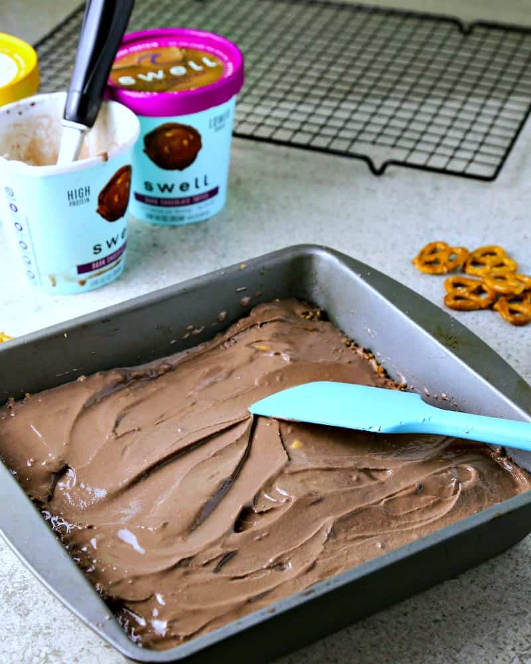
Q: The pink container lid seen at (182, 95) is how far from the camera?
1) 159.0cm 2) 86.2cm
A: 2
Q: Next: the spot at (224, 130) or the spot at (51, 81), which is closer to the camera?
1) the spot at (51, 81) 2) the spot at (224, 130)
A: 2
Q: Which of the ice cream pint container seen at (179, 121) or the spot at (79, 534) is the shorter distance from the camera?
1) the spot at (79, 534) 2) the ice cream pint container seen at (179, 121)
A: 1
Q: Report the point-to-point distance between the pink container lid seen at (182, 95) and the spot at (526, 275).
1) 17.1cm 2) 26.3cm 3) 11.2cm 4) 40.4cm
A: 2
